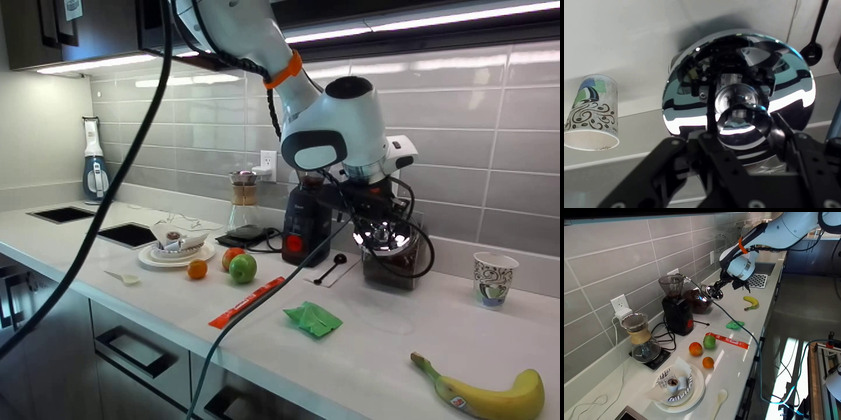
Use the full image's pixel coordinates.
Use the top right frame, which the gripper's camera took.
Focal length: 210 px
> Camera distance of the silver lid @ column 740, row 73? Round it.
0.17 m
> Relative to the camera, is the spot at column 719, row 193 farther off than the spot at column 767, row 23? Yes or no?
No
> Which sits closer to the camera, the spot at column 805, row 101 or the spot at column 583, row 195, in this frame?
The spot at column 805, row 101
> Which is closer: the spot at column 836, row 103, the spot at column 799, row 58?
The spot at column 799, row 58
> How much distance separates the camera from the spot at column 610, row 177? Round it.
0.48 m
